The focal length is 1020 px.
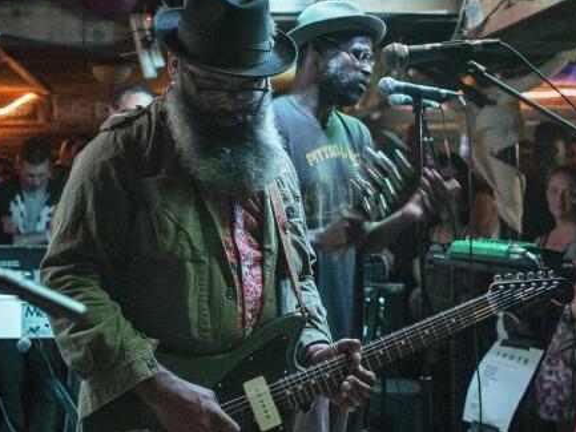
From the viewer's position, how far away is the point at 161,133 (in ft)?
9.80

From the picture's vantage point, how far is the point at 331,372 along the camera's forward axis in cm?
299

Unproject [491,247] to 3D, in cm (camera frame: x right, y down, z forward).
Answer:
(87, 14, 428)

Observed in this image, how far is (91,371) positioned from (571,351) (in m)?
2.97

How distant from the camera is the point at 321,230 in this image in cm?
365

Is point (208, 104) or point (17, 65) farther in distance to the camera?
point (17, 65)

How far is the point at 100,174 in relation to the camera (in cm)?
285

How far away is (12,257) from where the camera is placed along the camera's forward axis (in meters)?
5.70

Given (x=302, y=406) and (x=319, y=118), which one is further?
(x=319, y=118)

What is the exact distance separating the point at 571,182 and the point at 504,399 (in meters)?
1.52

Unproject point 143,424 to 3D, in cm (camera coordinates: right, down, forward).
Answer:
(-38, 55, 278)

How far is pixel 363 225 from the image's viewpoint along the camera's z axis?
3.67 meters

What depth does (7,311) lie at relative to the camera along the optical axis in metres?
5.80

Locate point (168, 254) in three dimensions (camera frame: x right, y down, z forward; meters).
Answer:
(-0.32, 0.10, 2.86)

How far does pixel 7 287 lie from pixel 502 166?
522cm

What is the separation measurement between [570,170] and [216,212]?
2884 millimetres

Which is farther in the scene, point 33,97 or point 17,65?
point 33,97

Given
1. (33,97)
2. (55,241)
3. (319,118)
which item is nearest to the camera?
(55,241)

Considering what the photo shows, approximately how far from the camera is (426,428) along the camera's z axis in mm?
3029

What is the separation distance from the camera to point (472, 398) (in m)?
4.43

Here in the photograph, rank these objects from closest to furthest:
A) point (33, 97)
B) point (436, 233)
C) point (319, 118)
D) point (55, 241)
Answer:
point (55, 241)
point (319, 118)
point (436, 233)
point (33, 97)

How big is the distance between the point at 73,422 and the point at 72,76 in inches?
182

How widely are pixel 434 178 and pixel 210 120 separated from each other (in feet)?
2.39
